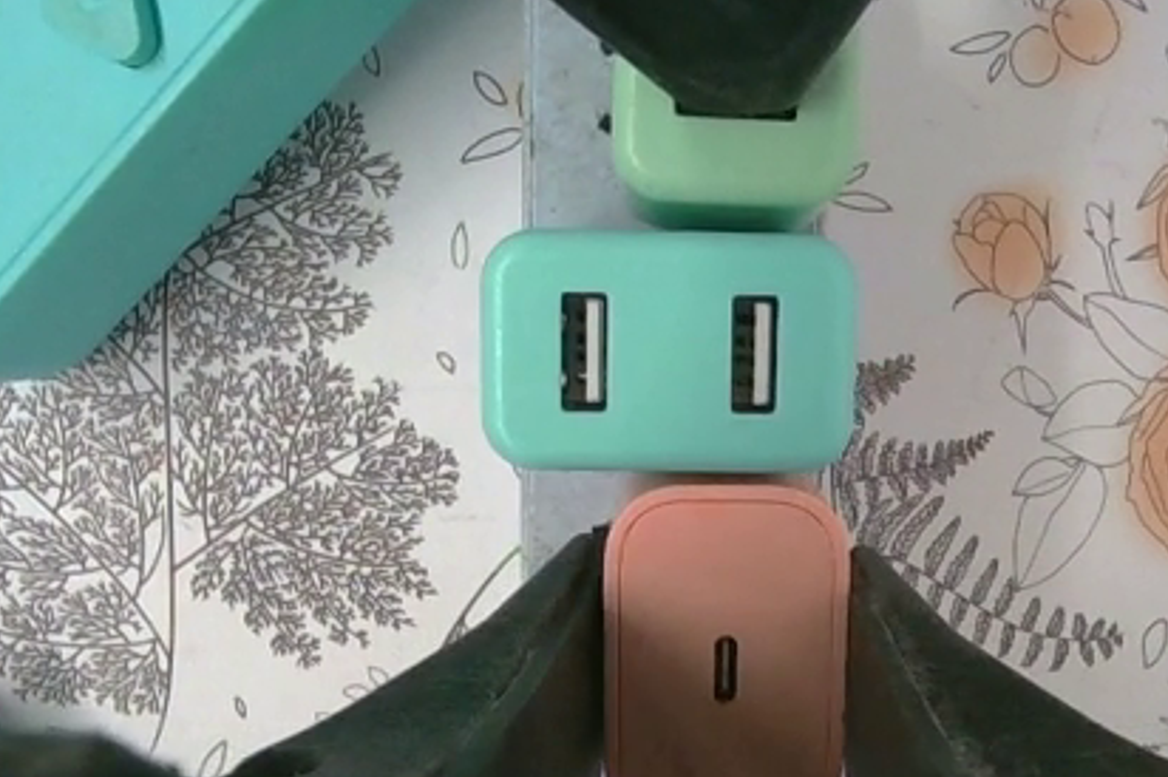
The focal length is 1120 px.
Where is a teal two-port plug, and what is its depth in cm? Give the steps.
Position in the image: (681, 350)
Edges: (482, 348), (853, 355)
Apparent size = √((853 - 482)² + (355 - 348)²) = 371 px
Actual size ≈ 3.9 cm
Distance = focal length · actual size / apparent size = 1120 · 3.9 / 371 = 11.8 cm
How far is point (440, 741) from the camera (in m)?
0.08
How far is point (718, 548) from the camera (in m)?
0.12
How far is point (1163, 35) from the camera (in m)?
0.19
